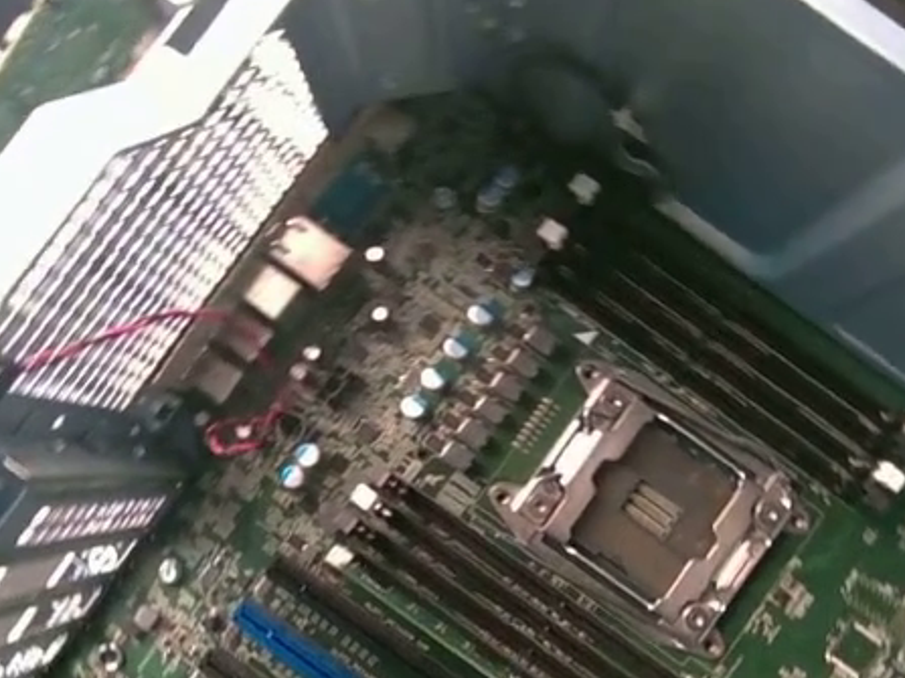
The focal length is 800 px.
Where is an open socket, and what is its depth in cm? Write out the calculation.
Position in the image: (648, 513)
Edge pixels: (553, 449), (754, 565)
Size in pixels = sqrt((754 - 553)**2 + (565 - 449)**2) = 232 px
Real size ~ 8.4 cm
Depth = focal length * real size / size in pixels = 800 * 8.4 / 232 = 29.0 cm
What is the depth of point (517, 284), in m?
0.29
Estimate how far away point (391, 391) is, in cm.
29.6
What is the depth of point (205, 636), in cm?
29.1
